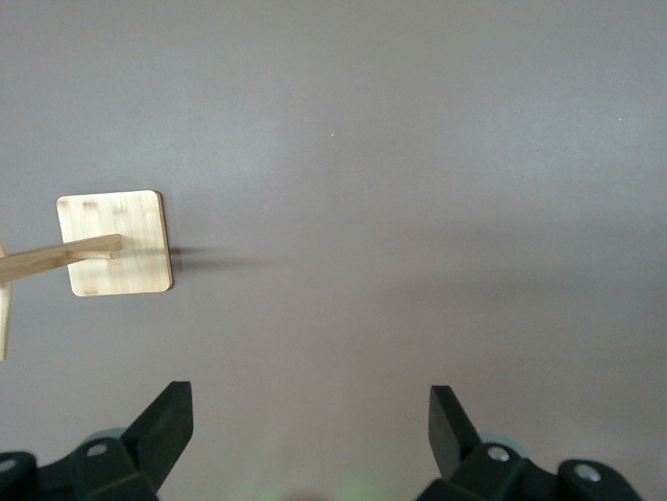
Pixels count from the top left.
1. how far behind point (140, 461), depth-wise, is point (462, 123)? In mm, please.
486
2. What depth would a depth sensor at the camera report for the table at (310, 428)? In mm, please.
684
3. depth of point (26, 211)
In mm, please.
628
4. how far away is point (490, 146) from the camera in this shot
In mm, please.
608
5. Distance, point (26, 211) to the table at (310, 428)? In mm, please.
574
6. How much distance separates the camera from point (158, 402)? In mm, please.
133
